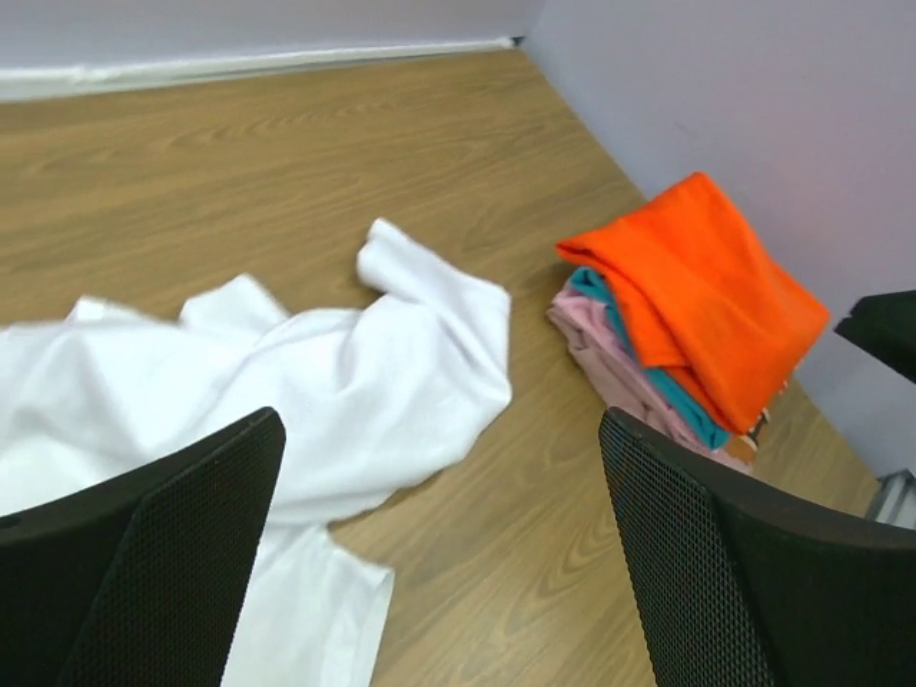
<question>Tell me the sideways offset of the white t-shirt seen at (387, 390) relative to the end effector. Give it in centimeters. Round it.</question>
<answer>left by 4</answer>
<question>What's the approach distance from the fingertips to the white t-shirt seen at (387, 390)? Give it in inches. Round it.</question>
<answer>5</answer>
